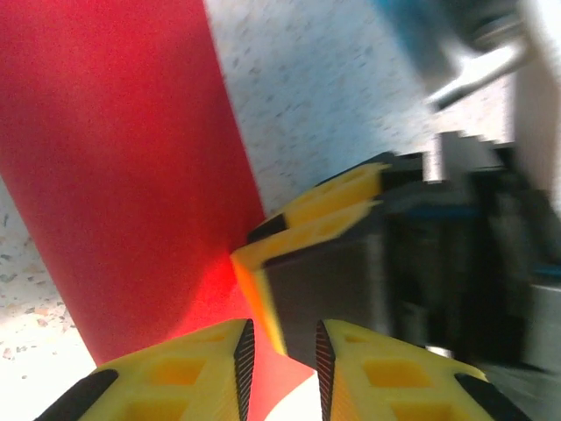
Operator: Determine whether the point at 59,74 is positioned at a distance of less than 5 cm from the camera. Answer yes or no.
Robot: No.
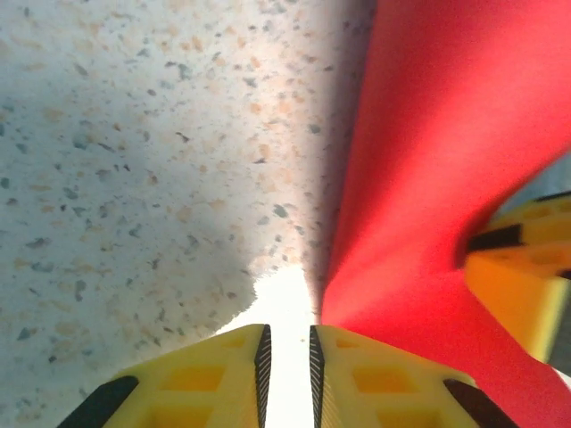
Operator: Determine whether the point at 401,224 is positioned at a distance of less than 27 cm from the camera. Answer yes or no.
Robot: Yes.
